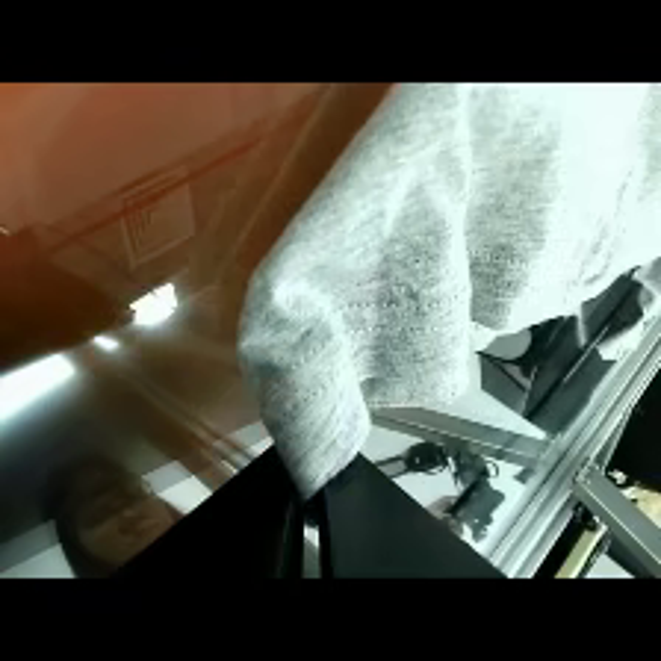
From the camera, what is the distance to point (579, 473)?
2.057ft

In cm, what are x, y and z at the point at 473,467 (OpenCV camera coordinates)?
(10.6, 8.1, 45.5)

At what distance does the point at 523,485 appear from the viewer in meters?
0.528

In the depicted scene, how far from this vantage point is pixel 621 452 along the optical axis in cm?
77.4

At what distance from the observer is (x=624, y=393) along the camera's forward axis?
0.699 m

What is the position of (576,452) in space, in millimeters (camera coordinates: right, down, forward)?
(243, 101, 642)

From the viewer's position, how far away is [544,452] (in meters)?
0.546

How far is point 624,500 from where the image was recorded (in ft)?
2.018

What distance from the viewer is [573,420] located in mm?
567

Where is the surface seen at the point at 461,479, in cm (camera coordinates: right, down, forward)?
(9.7, 8.7, 44.8)

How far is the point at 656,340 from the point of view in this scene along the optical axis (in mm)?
746

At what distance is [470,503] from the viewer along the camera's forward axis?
476 millimetres
